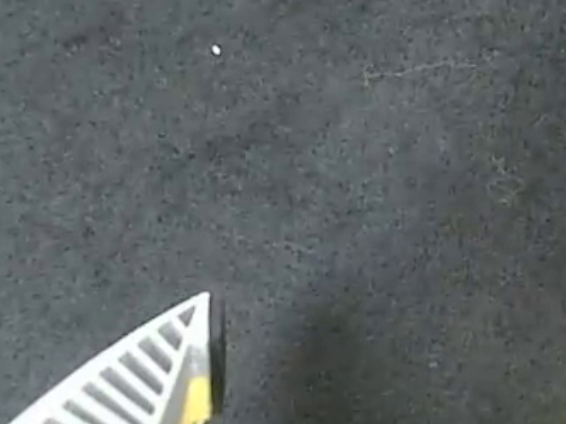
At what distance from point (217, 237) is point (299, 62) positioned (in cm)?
4.1

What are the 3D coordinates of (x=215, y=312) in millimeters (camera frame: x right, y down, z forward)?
(-11, 16, 125)

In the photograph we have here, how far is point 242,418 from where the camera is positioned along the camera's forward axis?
158 millimetres

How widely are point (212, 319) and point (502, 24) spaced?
0.313ft

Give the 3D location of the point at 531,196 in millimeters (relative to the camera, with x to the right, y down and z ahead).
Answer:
(53, -3, 168)

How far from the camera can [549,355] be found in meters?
0.167

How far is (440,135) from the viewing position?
0.547 ft

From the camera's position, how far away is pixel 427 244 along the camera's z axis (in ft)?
0.542

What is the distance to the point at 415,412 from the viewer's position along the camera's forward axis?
0.163 metres

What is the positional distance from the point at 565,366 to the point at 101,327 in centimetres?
9.7

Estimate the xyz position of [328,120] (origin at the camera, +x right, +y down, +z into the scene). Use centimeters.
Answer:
(1.0, -2.0, 16.4)

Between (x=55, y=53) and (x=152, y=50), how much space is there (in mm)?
20

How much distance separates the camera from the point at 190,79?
162 millimetres

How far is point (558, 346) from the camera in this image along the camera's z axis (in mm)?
167

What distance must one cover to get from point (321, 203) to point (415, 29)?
43mm

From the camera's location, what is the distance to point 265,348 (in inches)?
6.30

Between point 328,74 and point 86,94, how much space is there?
51 millimetres

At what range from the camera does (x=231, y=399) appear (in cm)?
15.8
